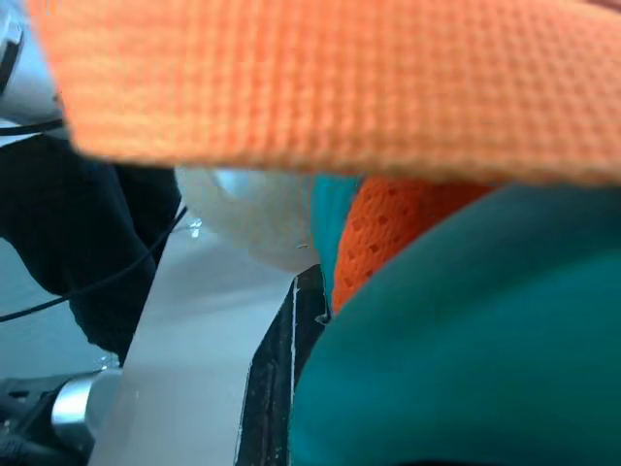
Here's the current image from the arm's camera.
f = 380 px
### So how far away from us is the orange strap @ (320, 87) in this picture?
4.3cm

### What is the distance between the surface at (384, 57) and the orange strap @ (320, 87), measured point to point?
0.8cm

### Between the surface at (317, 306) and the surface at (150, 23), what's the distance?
5.2cm

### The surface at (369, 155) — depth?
4.2cm

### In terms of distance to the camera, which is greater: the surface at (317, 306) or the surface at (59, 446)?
the surface at (59, 446)

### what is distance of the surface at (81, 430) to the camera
29.2cm

